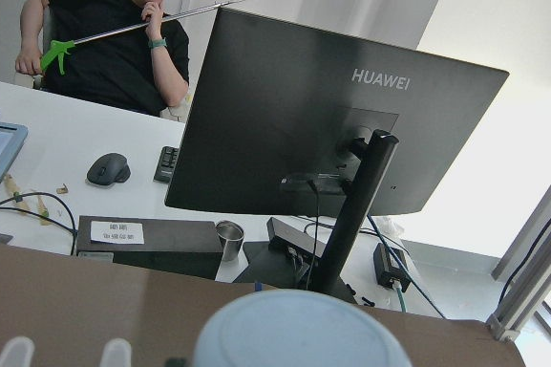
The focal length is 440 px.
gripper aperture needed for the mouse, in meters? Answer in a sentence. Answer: The breadth of the mouse is about 0.082 meters.
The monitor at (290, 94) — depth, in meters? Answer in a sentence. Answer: Seen from the camera, the monitor at (290, 94) lies at a depth of 0.615 meters.
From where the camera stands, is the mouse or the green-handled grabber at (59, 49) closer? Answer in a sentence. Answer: Between the mouse and the green-handled grabber at (59, 49), the lens is nearest to the mouse.
